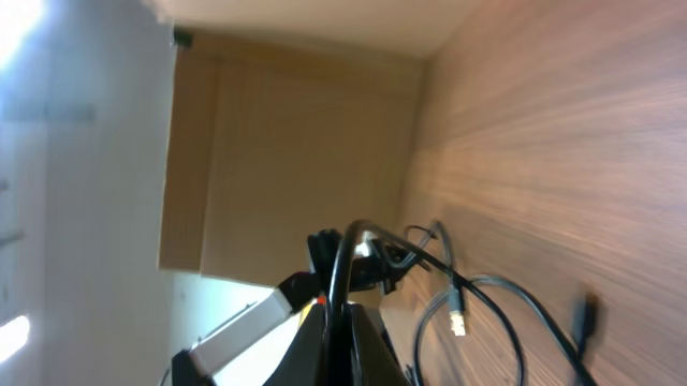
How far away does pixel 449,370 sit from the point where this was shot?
around 0.566 meters
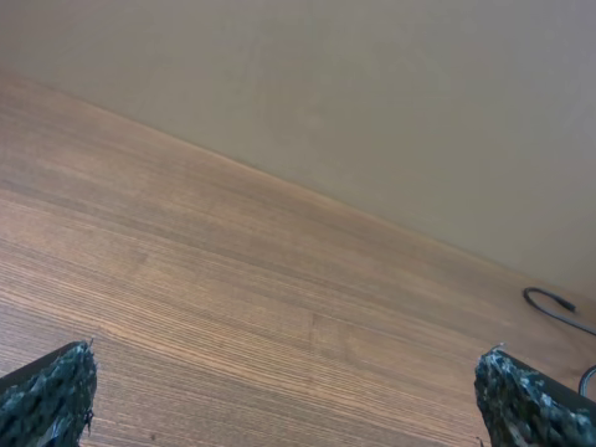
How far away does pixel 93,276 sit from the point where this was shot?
around 0.317 meters
